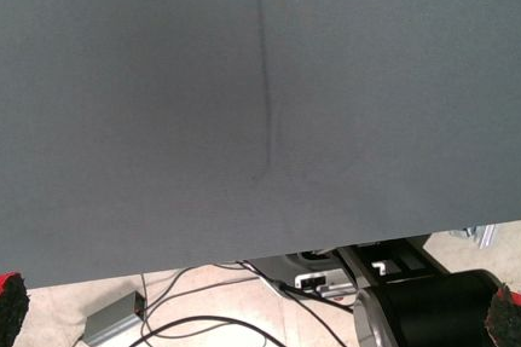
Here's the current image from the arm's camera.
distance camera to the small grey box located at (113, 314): 152cm
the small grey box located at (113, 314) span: 22cm
